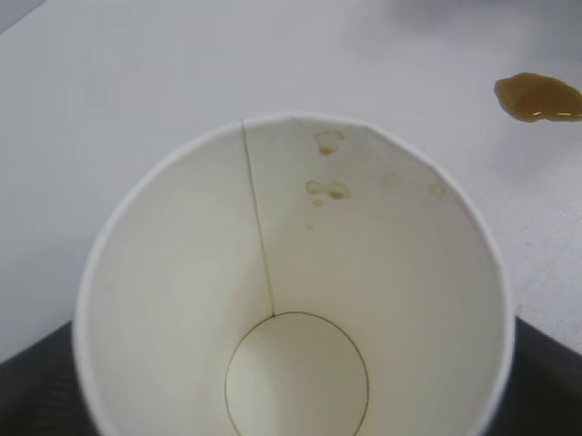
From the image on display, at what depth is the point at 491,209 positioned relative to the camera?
0.21 m

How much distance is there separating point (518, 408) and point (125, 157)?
217mm

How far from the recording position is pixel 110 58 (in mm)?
274

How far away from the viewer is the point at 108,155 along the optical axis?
0.25m

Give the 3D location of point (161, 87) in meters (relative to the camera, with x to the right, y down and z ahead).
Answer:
(-0.076, -0.066, 0.263)

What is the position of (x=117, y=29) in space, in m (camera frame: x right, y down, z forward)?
(-0.108, -0.106, 0.284)

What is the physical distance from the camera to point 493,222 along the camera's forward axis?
0.687 ft

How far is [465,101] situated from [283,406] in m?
0.17

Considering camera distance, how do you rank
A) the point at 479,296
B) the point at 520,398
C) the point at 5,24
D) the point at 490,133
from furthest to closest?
the point at 5,24, the point at 490,133, the point at 479,296, the point at 520,398

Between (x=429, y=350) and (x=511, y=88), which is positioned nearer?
(x=429, y=350)

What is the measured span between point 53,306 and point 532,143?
233 mm

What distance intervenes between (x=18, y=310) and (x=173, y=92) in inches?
5.23

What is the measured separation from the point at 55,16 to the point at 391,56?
0.677 feet

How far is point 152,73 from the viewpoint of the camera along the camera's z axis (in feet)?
0.88

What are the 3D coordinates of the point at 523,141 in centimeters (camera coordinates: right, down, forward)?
(10.6, -3.0, 22.3)

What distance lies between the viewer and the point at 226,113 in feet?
0.82

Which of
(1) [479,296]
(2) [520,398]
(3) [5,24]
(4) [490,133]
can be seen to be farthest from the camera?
(3) [5,24]

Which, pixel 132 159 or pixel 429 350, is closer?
pixel 429 350

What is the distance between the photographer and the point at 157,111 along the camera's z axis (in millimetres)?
256

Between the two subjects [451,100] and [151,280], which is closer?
[151,280]

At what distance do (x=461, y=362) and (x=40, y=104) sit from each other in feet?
0.85

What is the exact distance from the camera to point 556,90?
9.02 inches

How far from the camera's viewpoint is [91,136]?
0.26 metres
